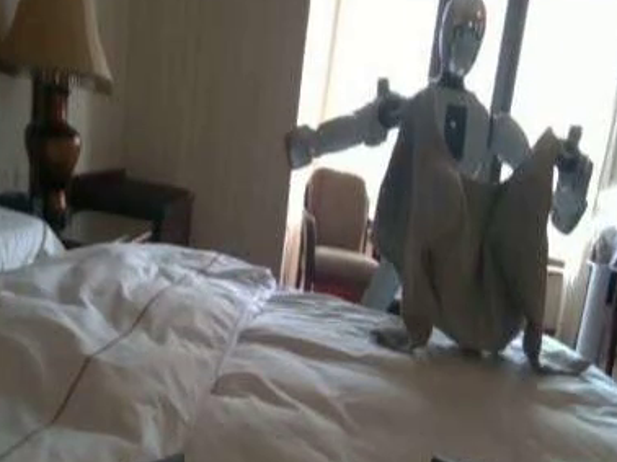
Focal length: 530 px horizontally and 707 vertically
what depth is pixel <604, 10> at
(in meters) approximately 4.703 m
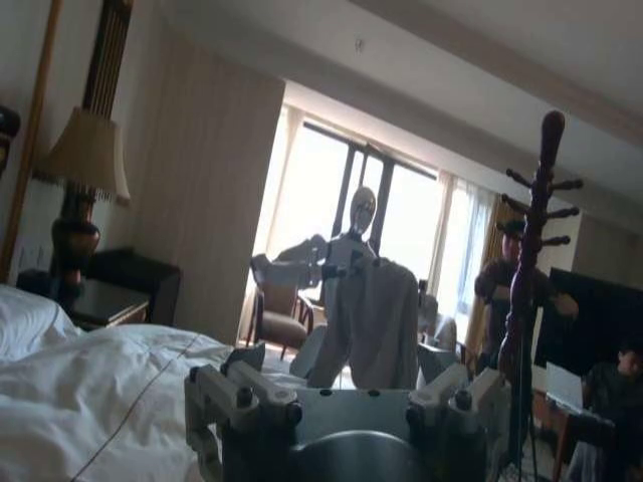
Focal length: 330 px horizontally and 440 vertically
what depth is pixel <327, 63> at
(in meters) approximately 3.382 m
